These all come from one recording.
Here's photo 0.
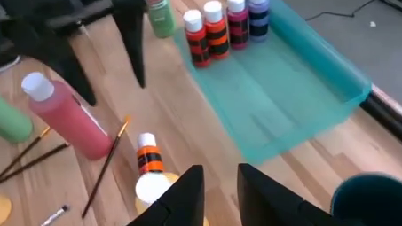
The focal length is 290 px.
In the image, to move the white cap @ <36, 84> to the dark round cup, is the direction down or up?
Down.
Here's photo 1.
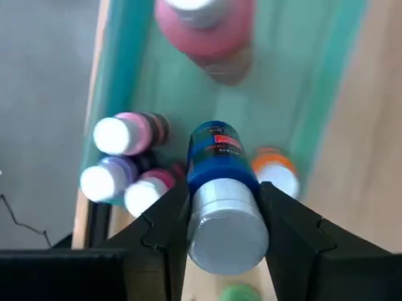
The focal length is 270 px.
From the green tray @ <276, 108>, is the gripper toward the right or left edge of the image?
Left.
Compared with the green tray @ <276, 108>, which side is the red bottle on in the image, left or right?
Left.
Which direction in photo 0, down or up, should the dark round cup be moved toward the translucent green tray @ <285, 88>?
Up.
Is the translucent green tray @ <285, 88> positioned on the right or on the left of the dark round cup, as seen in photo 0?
Left.
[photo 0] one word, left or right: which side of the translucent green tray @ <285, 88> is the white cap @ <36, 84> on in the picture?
Left.
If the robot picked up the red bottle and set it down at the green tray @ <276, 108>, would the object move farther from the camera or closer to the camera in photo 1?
Farther.
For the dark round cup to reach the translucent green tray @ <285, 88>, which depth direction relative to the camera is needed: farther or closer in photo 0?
Farther.
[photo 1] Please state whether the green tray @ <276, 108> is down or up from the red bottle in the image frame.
Down.
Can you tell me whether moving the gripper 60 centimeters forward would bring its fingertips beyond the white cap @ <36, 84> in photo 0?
Yes.
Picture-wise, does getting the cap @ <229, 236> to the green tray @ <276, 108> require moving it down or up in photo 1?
Up.
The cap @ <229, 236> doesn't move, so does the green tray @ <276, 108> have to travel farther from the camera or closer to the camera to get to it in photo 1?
Closer.
